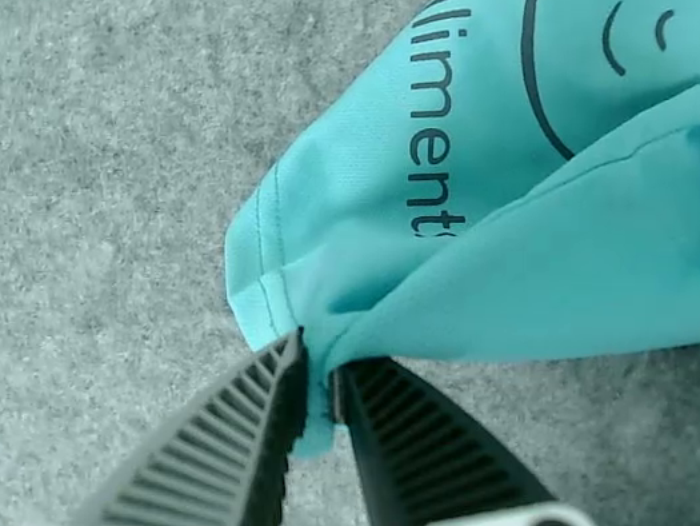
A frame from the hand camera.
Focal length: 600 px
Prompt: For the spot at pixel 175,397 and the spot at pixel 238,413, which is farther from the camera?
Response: the spot at pixel 175,397

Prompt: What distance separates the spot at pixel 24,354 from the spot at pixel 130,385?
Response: 4.0 cm

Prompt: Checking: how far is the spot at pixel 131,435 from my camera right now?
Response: 21.1 cm

